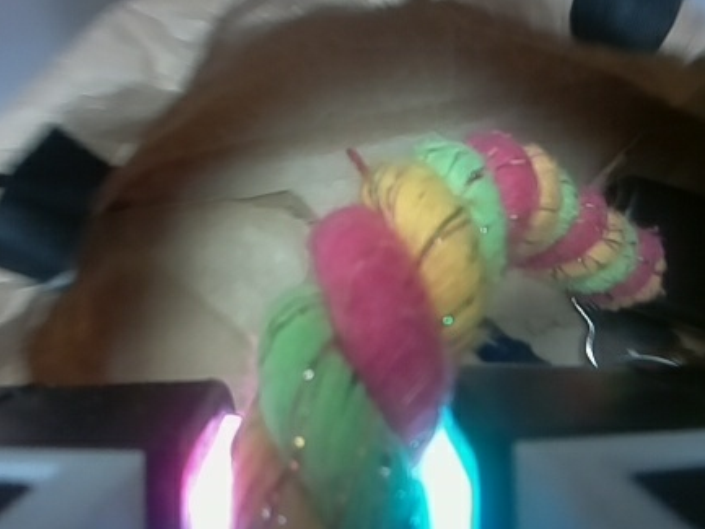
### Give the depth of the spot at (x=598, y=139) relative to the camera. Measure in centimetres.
20.8 cm.

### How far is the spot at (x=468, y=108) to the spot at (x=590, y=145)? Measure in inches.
1.9 in.

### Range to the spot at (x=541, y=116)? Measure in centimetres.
21.0 cm.

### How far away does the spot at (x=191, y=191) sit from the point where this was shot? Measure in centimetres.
21.7 cm.

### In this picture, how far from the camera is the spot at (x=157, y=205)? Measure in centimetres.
21.8 cm.

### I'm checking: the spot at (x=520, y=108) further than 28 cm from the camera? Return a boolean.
False

